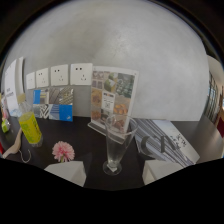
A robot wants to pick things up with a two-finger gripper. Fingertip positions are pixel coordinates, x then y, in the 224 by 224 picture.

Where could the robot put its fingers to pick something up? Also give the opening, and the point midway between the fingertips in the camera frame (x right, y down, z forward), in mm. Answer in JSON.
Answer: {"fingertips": [[98, 132], [139, 140]], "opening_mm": 69, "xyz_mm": [11, 40, 137]}

